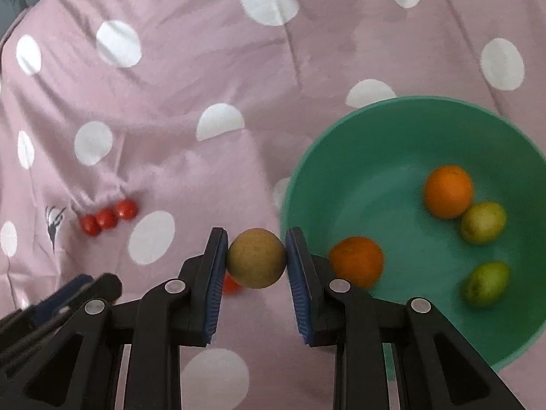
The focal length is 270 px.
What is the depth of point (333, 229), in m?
0.210
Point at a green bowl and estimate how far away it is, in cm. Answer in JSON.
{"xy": [360, 180], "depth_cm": 22.7}
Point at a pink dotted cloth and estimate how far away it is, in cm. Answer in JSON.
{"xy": [252, 2], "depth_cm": 27.6}
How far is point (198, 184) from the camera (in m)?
0.311
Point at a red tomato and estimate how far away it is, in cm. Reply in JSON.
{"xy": [127, 210], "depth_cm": 31.0}
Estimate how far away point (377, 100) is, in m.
0.312
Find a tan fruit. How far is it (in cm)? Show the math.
Position in the image: (257, 253)
Endpoints: (235, 238), (277, 280)
Size in the image = √((277 - 235)² + (280 - 238)²) = 59 px
Actual size ≈ 2.4 cm
Depth = focal length · actual size / size in the image = 270 · 2.4 / 59 = 11.0 cm
